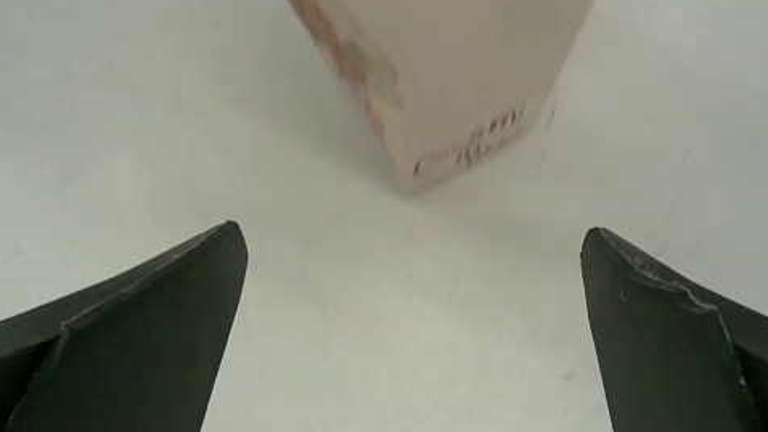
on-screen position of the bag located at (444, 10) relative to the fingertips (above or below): above
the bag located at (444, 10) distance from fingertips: 14.7 centimeters
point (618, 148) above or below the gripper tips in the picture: above
